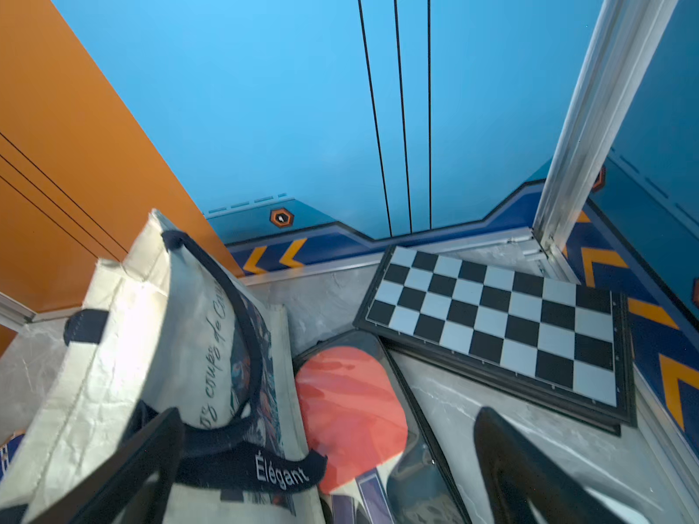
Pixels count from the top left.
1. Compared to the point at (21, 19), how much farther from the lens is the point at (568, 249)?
0.231 m.
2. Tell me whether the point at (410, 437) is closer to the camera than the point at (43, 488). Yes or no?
No.
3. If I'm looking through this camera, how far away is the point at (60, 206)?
0.480 m.
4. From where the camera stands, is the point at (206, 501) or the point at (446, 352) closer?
The point at (206, 501).
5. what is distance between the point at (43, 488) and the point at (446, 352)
0.432 m.
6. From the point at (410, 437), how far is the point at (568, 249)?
0.402 m.
